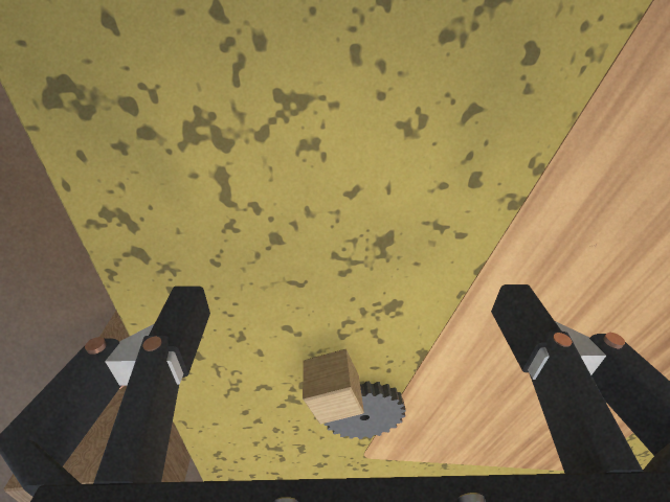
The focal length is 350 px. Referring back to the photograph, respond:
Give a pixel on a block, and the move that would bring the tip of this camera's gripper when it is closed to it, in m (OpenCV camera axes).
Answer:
[332, 387], offset (-0.008, 0.052, 0.054)

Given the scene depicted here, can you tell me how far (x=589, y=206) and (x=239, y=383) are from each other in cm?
19.9

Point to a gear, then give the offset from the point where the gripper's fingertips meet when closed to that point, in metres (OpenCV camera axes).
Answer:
(376,414), offset (0.019, 0.085, 0.096)

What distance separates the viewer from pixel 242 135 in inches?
4.84

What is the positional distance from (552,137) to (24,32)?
0.579ft

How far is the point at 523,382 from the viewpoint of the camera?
222mm

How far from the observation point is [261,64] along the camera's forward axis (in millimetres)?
111

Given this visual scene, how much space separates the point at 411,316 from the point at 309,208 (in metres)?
0.08

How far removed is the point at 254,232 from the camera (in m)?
0.15

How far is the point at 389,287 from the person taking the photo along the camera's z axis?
0.553ft

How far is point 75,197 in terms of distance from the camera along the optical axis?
132mm

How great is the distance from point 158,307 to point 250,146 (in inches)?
3.68

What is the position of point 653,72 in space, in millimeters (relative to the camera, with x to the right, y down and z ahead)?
(110, -61, 120)

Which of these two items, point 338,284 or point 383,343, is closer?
point 338,284

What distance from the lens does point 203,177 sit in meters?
0.13

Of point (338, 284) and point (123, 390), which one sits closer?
point (338, 284)

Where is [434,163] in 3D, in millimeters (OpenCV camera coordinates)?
(38, -34, 134)

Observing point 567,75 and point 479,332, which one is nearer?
point 567,75

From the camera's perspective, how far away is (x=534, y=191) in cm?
14.3
